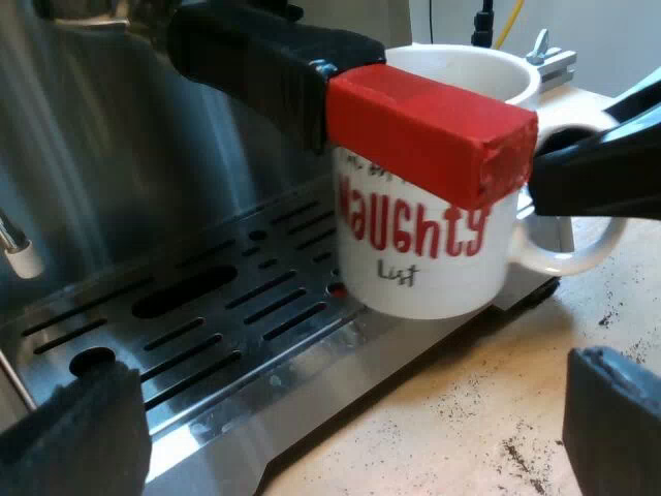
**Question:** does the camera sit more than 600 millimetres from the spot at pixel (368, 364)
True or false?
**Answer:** False.

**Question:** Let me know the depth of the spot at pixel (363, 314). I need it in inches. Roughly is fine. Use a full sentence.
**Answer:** Looking through the camera, the spot at pixel (363, 314) is about 12 inches away.

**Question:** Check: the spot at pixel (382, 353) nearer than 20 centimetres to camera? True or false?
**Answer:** False.

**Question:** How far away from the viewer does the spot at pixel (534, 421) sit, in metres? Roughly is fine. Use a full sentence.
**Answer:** The z-distance from the camera to the spot at pixel (534, 421) is 0.31 metres.

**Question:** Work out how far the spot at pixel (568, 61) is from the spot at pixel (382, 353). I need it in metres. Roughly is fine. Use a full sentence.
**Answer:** In the real scene, the spot at pixel (568, 61) and the spot at pixel (382, 353) are separated by 0.50 metres, point to point.

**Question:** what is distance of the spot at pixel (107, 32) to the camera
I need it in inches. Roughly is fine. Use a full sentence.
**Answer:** The spot at pixel (107, 32) lies at roughly 9 inches from the camera.

